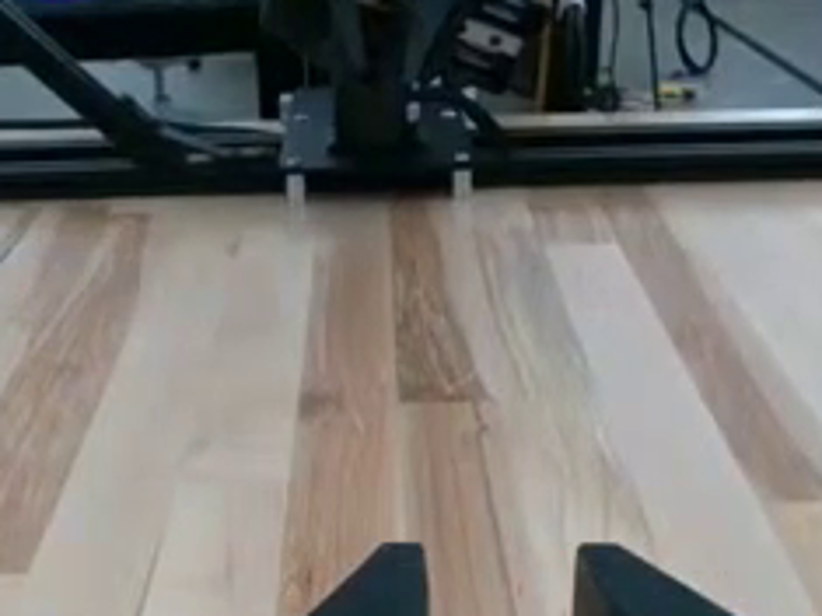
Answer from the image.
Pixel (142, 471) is 0 mm above the tabletop.
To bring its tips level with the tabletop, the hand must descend 174 mm.
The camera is 244 mm above the tabletop.
